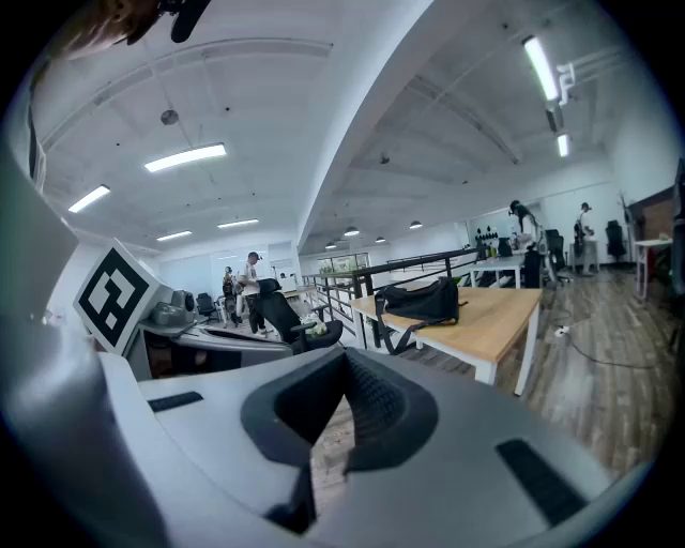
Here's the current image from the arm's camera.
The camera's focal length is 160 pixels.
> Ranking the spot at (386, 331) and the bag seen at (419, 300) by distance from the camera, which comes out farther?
spot at (386, 331)
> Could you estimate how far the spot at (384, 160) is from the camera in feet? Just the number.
8.6
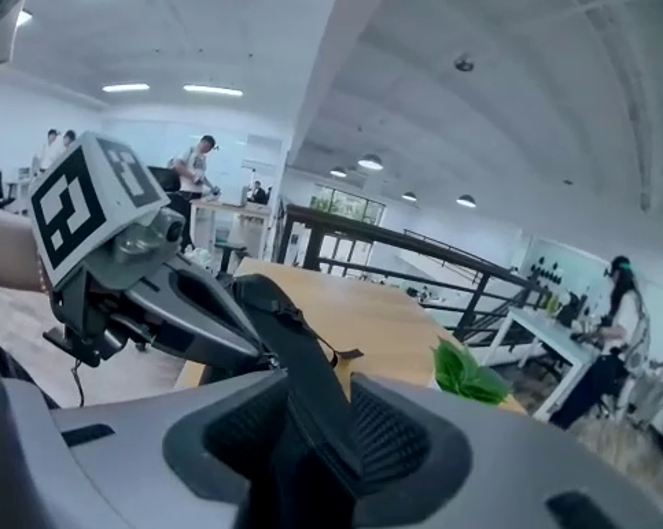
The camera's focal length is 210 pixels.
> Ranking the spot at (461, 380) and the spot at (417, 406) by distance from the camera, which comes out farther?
spot at (461, 380)
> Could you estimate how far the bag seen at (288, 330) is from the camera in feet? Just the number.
1.0
